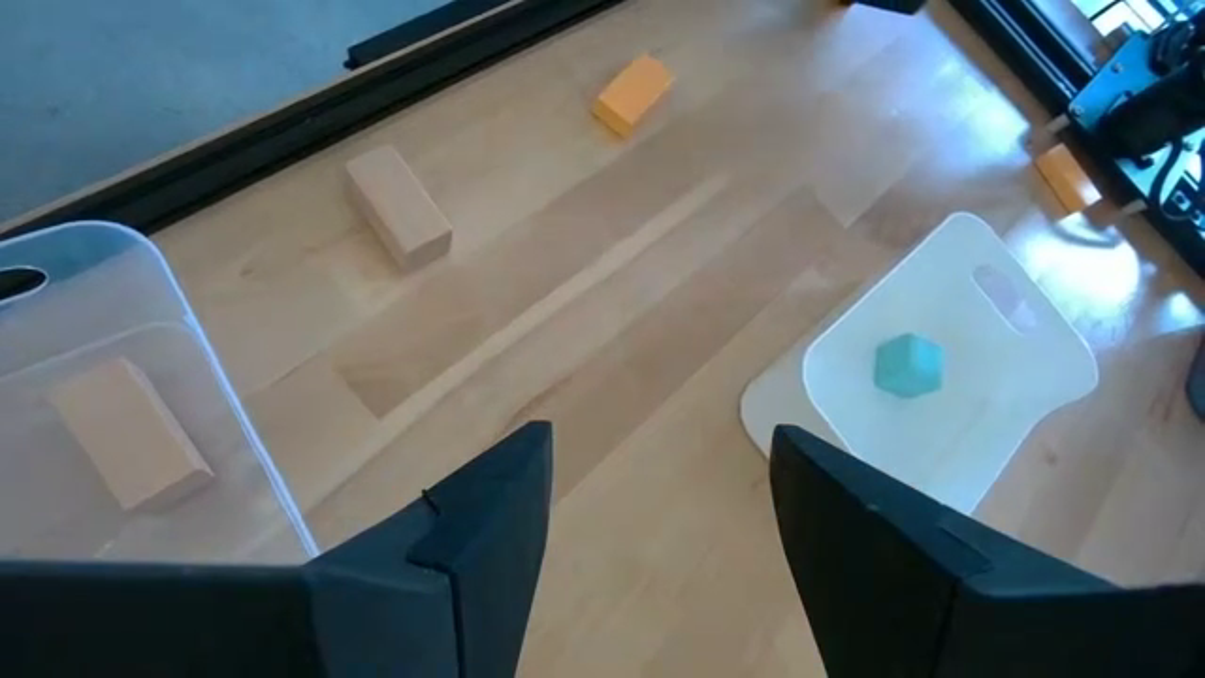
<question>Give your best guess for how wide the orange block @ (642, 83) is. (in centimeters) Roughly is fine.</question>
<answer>Somewhere near 3 centimeters.</answer>
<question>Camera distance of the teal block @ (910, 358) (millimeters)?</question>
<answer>I'd say 403 millimeters.</answer>
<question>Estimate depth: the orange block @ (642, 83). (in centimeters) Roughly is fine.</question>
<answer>Somewhere near 44 centimeters.</answer>
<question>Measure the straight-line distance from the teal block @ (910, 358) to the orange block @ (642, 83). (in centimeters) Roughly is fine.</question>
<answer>Straight line: 27 centimeters.</answer>
